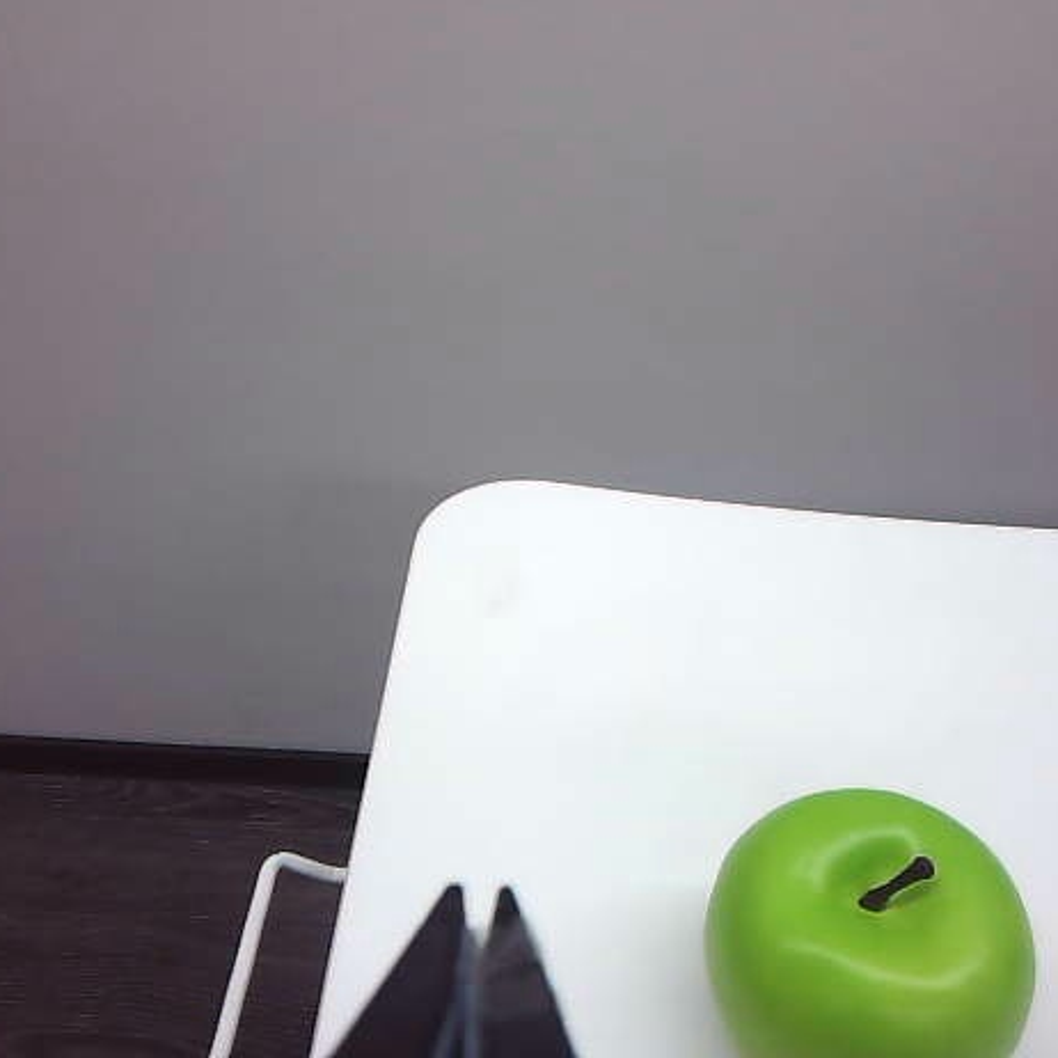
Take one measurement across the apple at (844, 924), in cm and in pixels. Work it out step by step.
Real span ≈ 7.8 cm
Opposite edges: (706, 924), (1029, 924)
Span in pixels = 1029 - 706 = 323 px
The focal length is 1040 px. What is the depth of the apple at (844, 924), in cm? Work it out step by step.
Depth = focal length * real span / span in pixels = 1040 * 7.8 / 323 = 25.1 cm
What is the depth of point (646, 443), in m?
0.90
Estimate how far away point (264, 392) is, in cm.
87.4
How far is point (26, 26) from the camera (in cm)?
69.6
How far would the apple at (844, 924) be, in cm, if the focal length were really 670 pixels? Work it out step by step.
Depth = focal length * real span / span in pixels = 670 * 7.8 / 323 = 16.2 cm
